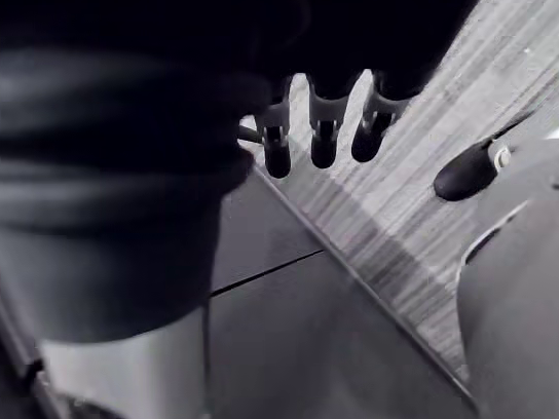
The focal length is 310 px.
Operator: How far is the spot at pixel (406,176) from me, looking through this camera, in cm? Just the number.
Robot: 56.5
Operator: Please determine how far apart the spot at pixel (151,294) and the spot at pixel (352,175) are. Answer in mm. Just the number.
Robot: 574
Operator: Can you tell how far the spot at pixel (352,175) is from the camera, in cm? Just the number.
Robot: 60.6
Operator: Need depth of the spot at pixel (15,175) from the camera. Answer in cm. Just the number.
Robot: 5.1
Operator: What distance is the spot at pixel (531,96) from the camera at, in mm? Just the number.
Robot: 486
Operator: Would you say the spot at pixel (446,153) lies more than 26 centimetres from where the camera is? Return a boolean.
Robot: True
